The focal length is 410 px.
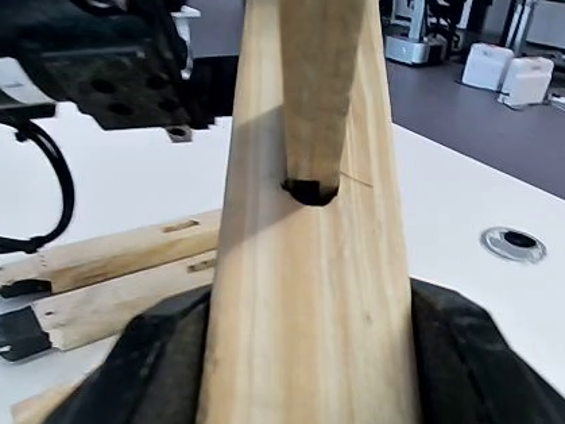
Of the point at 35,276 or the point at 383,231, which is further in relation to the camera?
the point at 35,276

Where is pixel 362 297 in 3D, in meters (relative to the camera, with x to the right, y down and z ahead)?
(0.016, 0.018, 0.082)

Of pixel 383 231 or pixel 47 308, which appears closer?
pixel 383 231

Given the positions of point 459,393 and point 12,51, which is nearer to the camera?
point 459,393

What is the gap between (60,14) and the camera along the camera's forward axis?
13.6 cm

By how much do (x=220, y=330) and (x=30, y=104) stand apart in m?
0.129

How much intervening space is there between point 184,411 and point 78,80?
0.120 meters

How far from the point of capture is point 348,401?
0.071 metres

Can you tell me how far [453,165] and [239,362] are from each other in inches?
18.14

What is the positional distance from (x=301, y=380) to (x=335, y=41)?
5.8cm

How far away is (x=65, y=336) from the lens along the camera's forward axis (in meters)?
0.248

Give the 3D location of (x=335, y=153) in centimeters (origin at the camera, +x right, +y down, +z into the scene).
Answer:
(1.1, -1.2, 8.3)

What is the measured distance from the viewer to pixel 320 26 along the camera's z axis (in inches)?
2.46

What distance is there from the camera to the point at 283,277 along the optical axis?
0.085 metres

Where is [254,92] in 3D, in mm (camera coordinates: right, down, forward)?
(-8, -33, 118)

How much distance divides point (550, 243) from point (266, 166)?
1.141ft

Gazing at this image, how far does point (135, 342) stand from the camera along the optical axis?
68 mm

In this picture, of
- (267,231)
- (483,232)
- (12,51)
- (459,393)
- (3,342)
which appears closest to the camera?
(459,393)

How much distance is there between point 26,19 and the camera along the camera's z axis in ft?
0.448

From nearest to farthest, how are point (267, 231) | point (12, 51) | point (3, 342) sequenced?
1. point (267, 231)
2. point (12, 51)
3. point (3, 342)

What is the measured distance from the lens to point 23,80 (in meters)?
0.149

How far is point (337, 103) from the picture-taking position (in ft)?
0.230

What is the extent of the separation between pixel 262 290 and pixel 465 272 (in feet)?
0.919
